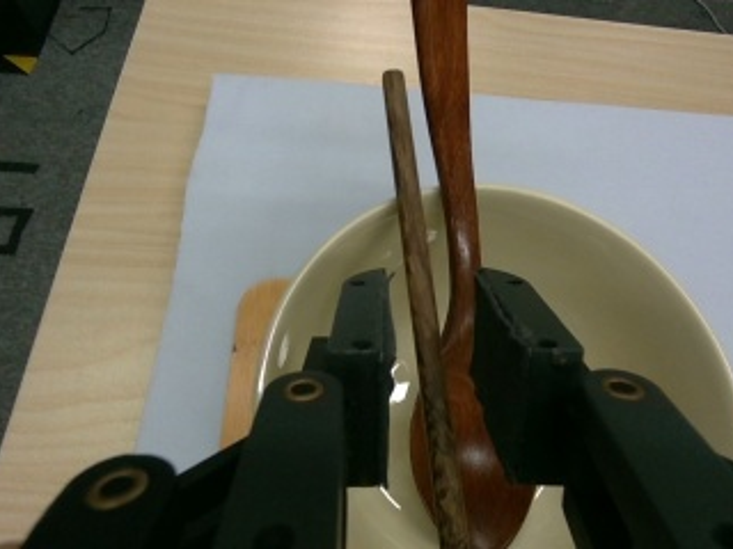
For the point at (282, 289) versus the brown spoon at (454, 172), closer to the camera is the brown spoon at (454, 172).
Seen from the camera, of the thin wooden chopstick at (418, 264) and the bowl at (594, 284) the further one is the bowl.
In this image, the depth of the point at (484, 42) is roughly 300 millimeters.
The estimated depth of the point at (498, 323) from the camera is 86 millimeters.
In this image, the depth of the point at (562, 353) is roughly 72 millimeters.
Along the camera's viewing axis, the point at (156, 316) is 211 millimeters out.
